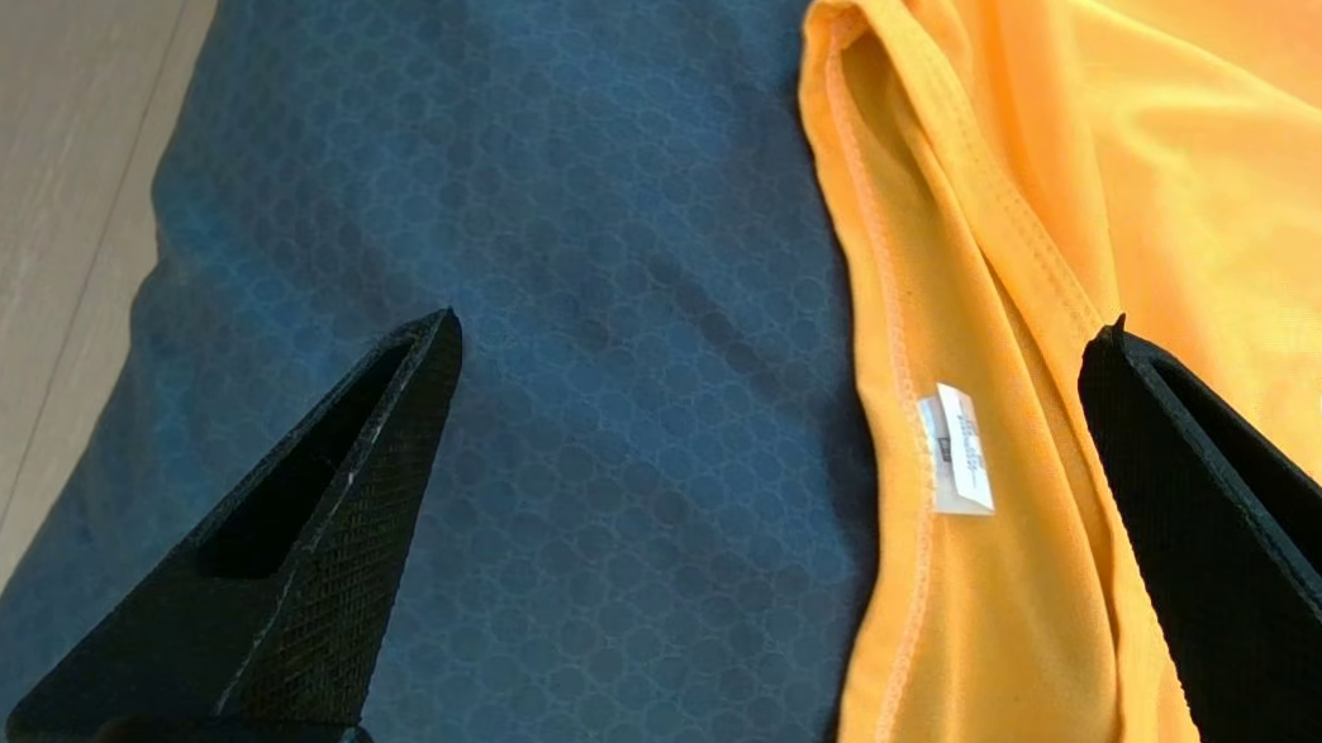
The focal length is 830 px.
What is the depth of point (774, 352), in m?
0.18
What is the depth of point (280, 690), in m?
0.07
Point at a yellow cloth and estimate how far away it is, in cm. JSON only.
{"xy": [1158, 104], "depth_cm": 18.2}
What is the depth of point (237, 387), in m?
0.16
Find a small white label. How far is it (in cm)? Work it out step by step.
Location: (961, 500)
Edge pixels: (943, 387), (965, 514)
Size in the image = sqrt((965 - 943)^2 + (514 - 387)^2) = 129 px
Physical size ≈ 2.4 cm
Depth = focal length * physical size / size in the image = 830 * 2.4 / 129 = 15.4 cm
